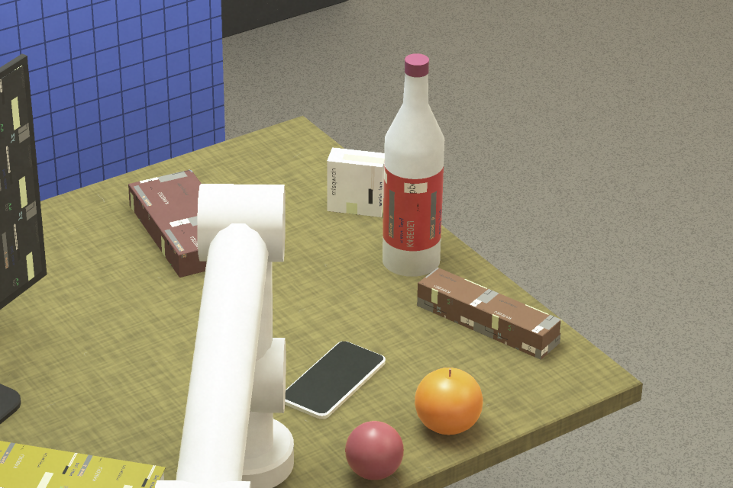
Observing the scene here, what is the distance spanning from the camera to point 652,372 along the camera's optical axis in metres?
3.58

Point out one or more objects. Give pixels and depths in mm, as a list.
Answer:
- box [355,182]: 2805 mm
- ball [374,450]: 2332 mm

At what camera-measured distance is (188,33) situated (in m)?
3.18

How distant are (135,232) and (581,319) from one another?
1154 millimetres

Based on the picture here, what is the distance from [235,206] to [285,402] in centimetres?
35.6

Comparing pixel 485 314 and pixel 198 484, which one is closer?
pixel 198 484

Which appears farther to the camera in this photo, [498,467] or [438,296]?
[498,467]

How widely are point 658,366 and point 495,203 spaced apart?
575 millimetres

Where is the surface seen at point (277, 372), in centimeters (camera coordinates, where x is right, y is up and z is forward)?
(-9.7, -14.1, 228.1)

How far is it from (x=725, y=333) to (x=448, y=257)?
3.505 feet

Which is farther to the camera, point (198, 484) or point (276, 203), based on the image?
point (276, 203)

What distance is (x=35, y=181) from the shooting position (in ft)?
8.20

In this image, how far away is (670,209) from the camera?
13.138 feet

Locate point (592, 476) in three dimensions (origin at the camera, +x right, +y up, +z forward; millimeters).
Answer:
(362, -373, 3345)

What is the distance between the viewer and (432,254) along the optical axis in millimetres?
2706

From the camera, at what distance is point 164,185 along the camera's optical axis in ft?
9.26

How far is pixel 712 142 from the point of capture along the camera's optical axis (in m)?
4.21

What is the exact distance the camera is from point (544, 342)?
2.56 metres
